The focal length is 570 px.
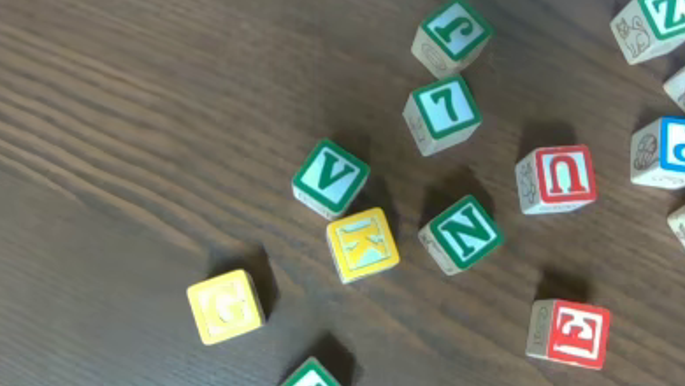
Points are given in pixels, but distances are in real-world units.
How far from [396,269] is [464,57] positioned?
4.76 inches

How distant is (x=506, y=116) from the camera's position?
1.110 feet

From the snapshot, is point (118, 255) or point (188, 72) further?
point (188, 72)

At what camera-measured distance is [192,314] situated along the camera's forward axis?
0.305 meters

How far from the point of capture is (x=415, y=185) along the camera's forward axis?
1.072 ft

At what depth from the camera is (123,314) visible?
30.4 centimetres

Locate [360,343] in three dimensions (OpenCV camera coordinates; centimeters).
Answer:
(1.0, 8.1, 30.6)

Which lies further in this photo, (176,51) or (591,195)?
(176,51)

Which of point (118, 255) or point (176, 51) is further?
point (176, 51)

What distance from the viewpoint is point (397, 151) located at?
0.331m

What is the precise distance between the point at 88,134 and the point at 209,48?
86 millimetres

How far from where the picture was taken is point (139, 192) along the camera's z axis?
0.319 meters

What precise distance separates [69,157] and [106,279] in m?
0.074

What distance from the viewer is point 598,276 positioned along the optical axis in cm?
31.9

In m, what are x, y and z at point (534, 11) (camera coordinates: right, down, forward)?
(0.117, -0.110, 0.354)

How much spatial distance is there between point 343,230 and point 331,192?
2.1 centimetres

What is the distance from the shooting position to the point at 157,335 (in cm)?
30.2

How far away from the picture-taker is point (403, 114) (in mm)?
335

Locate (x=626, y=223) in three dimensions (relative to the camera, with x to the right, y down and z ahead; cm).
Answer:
(16.2, 1.8, 32.7)

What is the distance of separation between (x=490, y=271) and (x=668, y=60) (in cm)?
17.2

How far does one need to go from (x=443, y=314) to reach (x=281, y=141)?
0.437 ft
